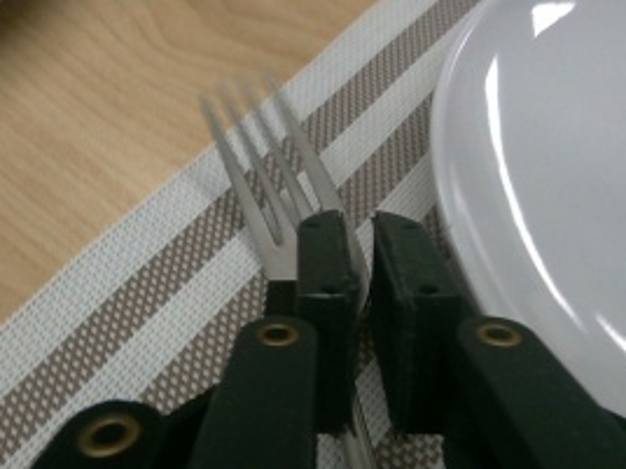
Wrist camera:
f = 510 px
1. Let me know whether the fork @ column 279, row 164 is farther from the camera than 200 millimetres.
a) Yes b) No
b
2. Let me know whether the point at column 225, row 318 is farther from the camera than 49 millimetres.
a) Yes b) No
a
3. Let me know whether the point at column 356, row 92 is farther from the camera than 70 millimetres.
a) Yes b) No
a
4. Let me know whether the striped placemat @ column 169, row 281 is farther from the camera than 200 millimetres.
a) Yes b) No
b
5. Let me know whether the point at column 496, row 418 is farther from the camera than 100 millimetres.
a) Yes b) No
b
